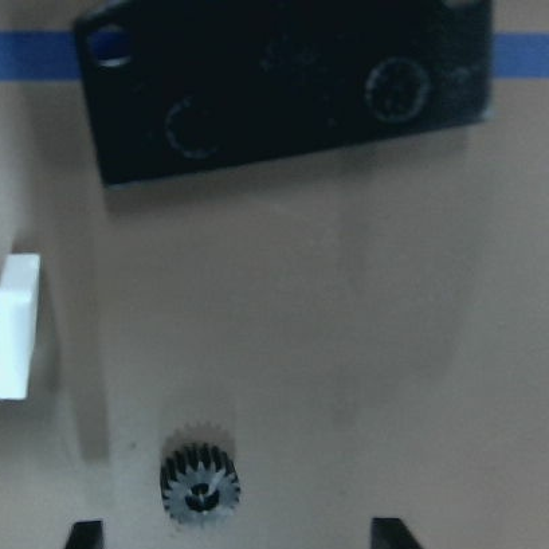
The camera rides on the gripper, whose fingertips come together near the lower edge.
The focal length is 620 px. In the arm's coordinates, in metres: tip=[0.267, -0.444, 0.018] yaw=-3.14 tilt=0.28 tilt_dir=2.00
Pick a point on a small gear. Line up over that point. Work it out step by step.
Small gear: pixel (200, 486)
Where the gripper would land: (225, 510)
Offset right in the picture ≈ -0.007 m
Offset up in the picture ≈ 0.008 m
Picture right, in the arm's axes = (cos(yaw), sin(yaw)) = (cos(-3.14), sin(-3.14)) = (-1.000, -0.002)
Picture up, in the arm's axes = (-sin(yaw), cos(yaw)) = (0.002, -1.000)
Move = offset right * picture right + offset up * picture up = -0.007 * (-1.000, -0.002) + 0.008 * (0.002, -1.000) = (0.007, -0.008) m
New position = tip + move = (0.267, -0.444) + (0.007, -0.008) = (0.274, -0.452) m
Distance to move = sqrt(0.007^2 + (-0.008)^2) = 0.011 m
Lined up before the move (within 0.02 m)? 0.011 < 0.02, so yes
